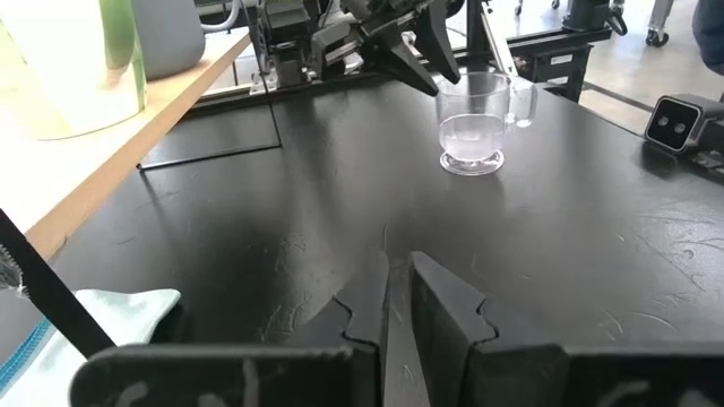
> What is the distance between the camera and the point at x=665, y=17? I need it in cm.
Close to 317.9 centimetres.
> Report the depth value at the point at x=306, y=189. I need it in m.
About 0.389 metres from the camera.
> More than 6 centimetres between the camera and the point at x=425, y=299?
yes
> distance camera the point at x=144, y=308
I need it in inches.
Around 10.1 inches.
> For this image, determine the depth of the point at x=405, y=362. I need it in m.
Close to 0.208 metres.
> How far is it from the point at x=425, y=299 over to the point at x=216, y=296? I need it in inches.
My estimate is 9.2 inches.
